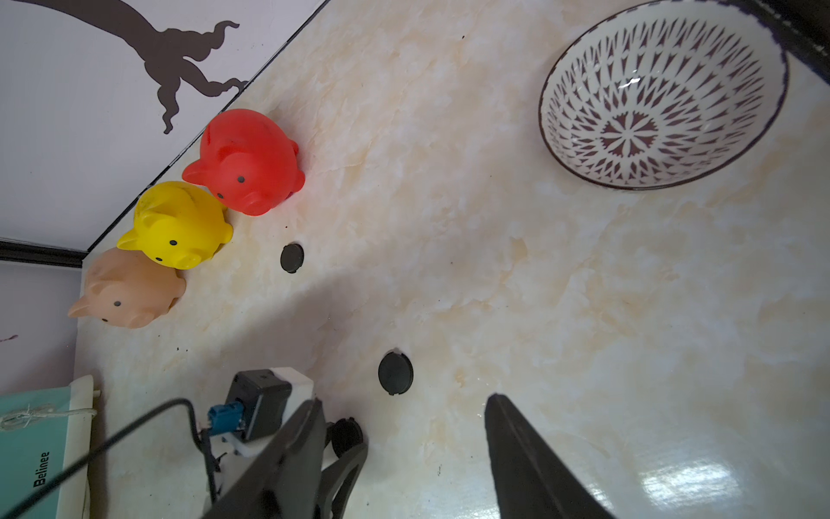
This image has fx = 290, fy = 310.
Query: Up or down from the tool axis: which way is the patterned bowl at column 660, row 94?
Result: Up
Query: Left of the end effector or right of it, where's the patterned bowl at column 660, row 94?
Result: Right
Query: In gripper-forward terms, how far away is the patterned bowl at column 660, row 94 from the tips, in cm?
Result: Approximately 16.9 cm
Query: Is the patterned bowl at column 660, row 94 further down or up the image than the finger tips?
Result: Up
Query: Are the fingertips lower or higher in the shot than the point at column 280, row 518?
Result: Higher
